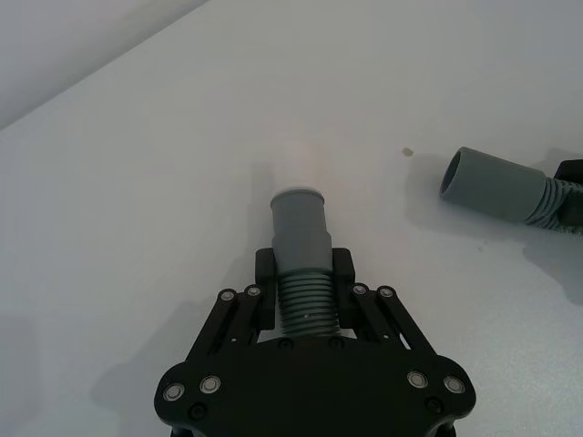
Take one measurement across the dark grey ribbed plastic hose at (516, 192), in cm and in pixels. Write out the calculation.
True span ≈ 2.9 cm
Endpoints: (507, 221), (525, 166)
Span in pixels = √((525 - 507)² + (221 - 166)²) = 58 px
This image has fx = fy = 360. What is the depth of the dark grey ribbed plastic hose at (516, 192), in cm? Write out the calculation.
Distance = focal length × true span / span in pixels = 360 × 2.9 / 58 = 18.0 cm
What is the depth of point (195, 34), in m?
0.218
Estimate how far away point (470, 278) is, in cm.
18.0
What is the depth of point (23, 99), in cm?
18.1
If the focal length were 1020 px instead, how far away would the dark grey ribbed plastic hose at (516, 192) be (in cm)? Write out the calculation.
Distance = focal length × true span / span in pixels = 1020 × 2.9 / 58 = 51.0 cm
